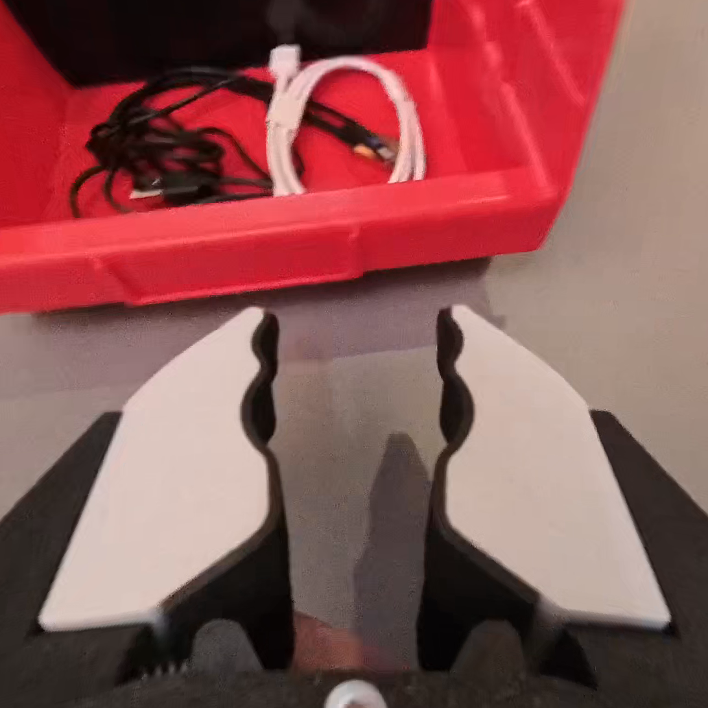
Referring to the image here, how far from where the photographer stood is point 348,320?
0.198m

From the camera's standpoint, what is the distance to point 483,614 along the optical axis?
0.070 metres

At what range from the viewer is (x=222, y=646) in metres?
0.058

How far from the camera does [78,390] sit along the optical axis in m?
0.192

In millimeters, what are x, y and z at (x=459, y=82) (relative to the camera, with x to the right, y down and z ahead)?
(46, -117, 222)

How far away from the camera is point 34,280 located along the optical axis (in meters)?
0.160

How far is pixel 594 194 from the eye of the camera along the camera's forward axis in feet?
0.717

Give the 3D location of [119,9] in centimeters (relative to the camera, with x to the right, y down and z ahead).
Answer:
(-10.3, -15.3, 23.4)

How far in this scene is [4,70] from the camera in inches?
8.68

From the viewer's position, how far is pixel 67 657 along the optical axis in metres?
0.058

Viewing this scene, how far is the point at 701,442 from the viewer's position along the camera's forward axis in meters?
0.168
